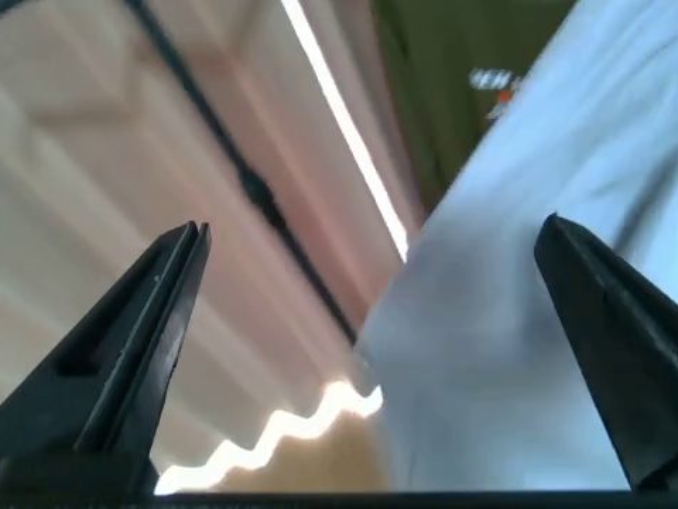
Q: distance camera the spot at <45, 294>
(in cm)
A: Around 73.0 cm
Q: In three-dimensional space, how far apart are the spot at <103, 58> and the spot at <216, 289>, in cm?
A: Around 41.2 cm
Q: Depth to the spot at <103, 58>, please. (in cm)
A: Around 54.2 cm
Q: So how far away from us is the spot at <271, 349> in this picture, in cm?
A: Around 97.2 cm
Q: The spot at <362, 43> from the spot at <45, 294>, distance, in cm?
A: Around 61.9 cm
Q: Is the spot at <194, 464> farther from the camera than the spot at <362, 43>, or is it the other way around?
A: The spot at <194, 464>
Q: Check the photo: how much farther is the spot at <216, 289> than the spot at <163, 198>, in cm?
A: Around 14.0 cm
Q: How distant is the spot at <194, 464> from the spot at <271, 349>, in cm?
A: Around 43.5 cm
